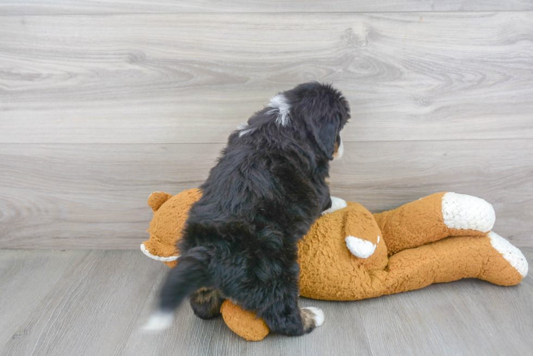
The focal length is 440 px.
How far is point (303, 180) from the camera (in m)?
0.56
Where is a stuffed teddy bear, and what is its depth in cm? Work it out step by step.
Position in the image: (369, 249)
Opposite edges: (143, 251), (516, 249)
Size in pixels = √((516 - 143)² + (251 - 249)²) = 373 px
Real size ≈ 53.0 cm
Distance from the camera = focal length · real size / size in pixels = 440 · 53.0 / 373 = 62.5 cm
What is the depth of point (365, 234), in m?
0.60
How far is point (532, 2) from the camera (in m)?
0.66
